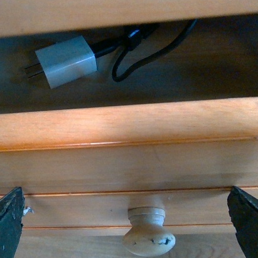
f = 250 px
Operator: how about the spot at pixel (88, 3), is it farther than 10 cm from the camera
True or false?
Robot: false
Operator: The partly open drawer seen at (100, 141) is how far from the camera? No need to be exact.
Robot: 7 cm
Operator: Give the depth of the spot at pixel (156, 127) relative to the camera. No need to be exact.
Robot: 7 cm
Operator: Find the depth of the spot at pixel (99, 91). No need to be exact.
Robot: 23 cm
